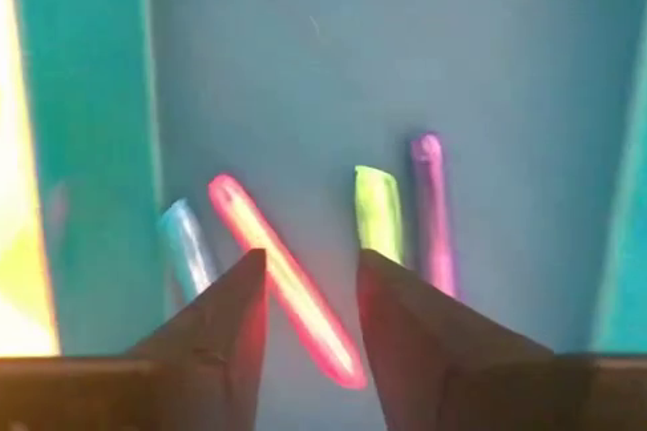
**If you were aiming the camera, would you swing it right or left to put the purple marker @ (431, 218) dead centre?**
Right

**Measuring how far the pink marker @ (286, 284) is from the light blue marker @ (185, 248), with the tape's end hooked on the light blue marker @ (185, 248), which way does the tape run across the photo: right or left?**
Right

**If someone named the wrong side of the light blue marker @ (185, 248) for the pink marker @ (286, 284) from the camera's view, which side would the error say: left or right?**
Left

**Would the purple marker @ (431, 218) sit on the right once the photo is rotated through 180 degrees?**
No

